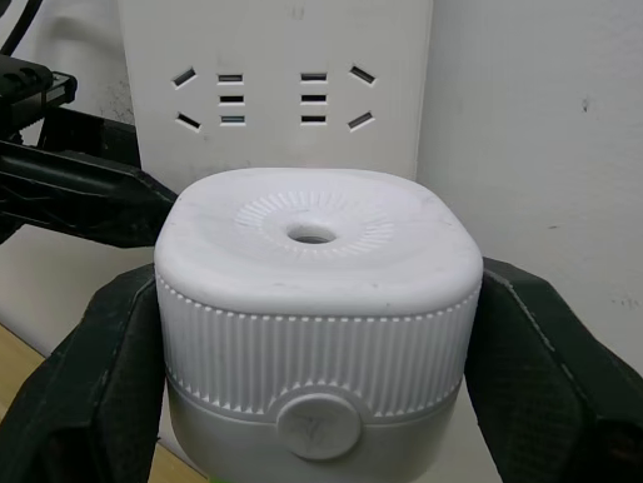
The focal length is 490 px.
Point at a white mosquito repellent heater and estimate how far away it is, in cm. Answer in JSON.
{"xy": [317, 298], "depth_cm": 6.9}
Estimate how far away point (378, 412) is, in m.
0.075
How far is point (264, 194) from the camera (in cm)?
10.8
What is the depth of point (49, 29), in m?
0.244
